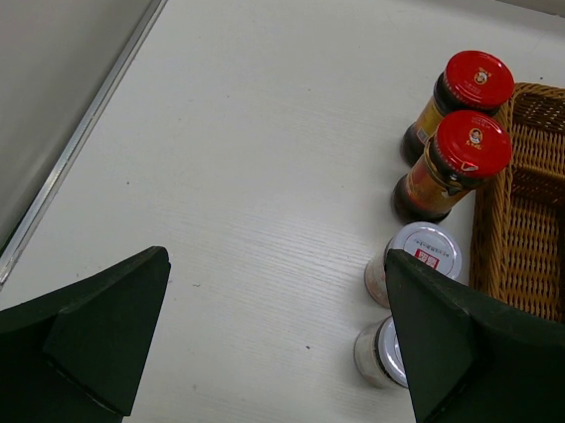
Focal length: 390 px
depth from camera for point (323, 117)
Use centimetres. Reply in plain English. Measured from the camera, point (323, 117) is 49.0 centimetres away.
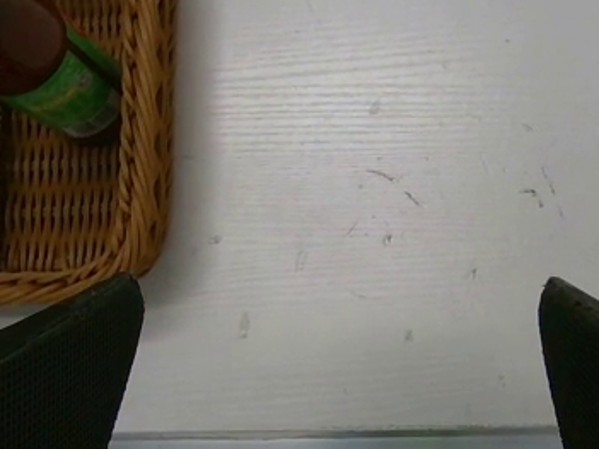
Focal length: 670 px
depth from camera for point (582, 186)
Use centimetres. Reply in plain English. Measured from the camera, point (582, 186) is 36.3 centimetres away.
